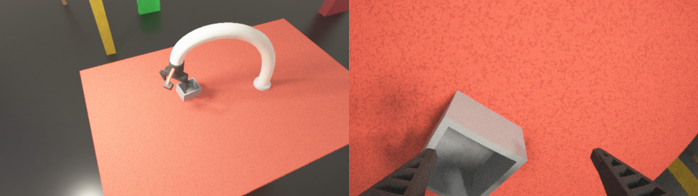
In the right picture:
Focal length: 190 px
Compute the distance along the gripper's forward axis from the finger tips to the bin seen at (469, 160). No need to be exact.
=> 8 cm.
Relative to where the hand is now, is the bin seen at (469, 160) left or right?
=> Left.
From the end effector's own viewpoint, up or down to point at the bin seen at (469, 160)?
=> Down.
